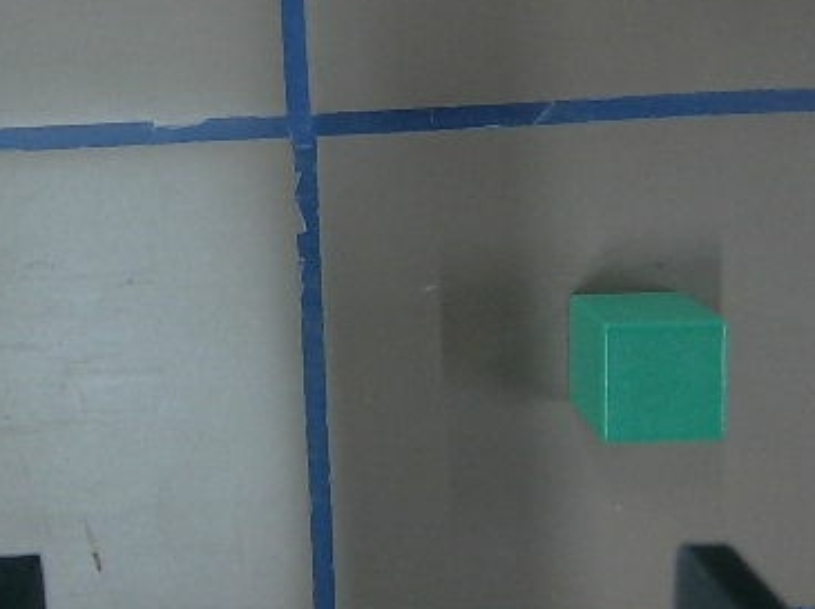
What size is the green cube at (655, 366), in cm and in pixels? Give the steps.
Actual span ≈ 6.2 cm
Edges: (570, 366), (726, 366)
Span in the image = 726 − 570 = 156 px
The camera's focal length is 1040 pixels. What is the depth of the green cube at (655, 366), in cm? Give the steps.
Distance from the camera = focal length × actual span ÷ span in the image = 1040 × 6.2 ÷ 156 = 41.3 cm
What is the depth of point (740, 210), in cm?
44.6
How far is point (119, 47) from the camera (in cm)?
43.8
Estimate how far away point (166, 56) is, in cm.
43.8
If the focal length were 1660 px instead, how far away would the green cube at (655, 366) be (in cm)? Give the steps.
Distance from the camera = focal length × actual span ÷ span in the image = 1660 × 6.2 ÷ 156 = 66.0 cm
